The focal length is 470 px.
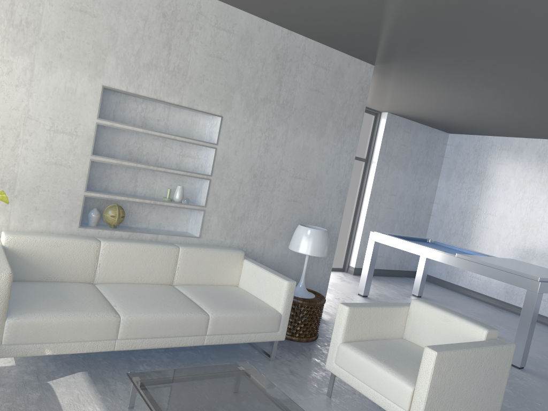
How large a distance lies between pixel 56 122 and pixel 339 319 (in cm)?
222

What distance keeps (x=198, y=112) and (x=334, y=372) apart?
218 cm

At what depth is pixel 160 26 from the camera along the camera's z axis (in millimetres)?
3347

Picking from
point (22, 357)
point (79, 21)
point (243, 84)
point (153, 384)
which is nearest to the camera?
point (153, 384)

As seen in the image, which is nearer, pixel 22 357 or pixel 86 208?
pixel 22 357

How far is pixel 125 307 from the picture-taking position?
2805 mm

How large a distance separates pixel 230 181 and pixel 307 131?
88cm

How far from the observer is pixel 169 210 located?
3.85 metres

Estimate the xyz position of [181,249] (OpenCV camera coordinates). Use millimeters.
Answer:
(-678, 320, 3486)

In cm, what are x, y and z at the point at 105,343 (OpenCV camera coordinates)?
(-94, 78, 266)

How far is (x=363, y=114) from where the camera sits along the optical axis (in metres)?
4.57

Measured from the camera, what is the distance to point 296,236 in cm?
395

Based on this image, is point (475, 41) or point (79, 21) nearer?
point (79, 21)

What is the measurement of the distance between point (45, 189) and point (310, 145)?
221 cm

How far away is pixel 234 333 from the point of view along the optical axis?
10.3 feet

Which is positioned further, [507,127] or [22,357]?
[507,127]

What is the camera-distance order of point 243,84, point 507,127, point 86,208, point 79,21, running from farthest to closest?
point 507,127 → point 243,84 → point 86,208 → point 79,21

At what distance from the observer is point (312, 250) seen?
3866 mm

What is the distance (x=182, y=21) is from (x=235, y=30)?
44 centimetres

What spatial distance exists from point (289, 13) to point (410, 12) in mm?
919

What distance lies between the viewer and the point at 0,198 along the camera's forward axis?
259 centimetres

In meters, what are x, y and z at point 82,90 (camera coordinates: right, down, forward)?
(-1.26, -0.76, 3.14)

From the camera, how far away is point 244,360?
331 cm
